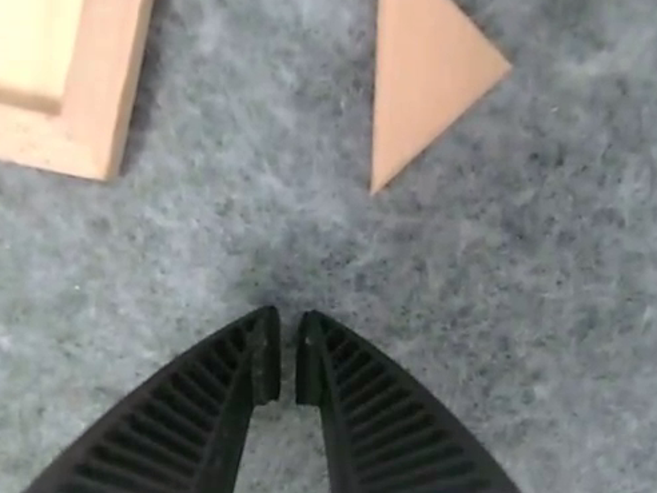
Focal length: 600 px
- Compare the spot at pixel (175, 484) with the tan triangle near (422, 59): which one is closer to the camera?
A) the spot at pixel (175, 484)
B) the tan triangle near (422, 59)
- A
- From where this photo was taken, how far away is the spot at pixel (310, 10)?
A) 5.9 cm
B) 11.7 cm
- B
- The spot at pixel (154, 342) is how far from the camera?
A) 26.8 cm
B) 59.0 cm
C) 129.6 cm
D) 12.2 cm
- D
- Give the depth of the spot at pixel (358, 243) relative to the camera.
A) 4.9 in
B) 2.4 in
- A
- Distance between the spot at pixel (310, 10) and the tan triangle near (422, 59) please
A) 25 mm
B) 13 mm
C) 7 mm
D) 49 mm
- A
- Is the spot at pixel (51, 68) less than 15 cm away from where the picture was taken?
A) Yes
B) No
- A
